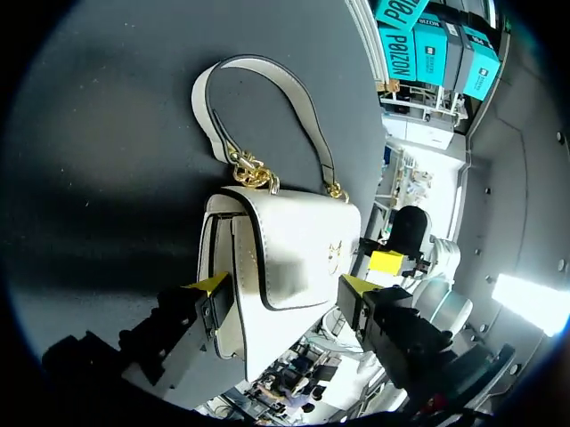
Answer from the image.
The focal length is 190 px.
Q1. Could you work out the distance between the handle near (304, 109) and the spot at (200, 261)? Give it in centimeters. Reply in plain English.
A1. Measured point to point, the handle near (304, 109) and the spot at (200, 261) are 14.3 cm apart.

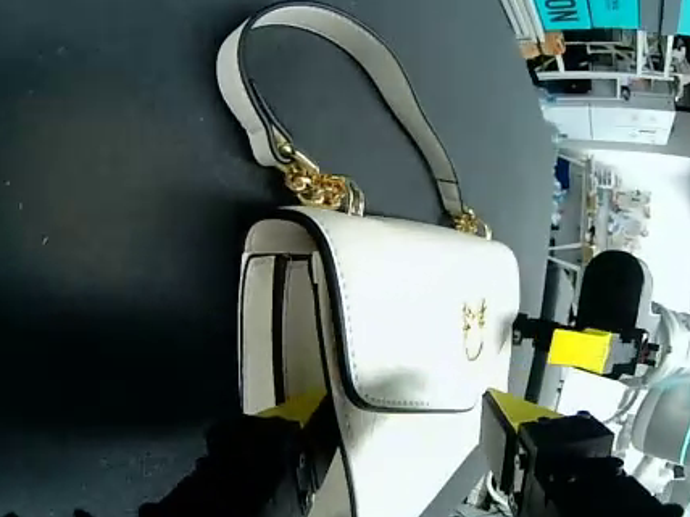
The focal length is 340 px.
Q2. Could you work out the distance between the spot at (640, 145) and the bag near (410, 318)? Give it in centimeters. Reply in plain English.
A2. Measured point to point, the spot at (640, 145) and the bag near (410, 318) are 538.3 cm apart.

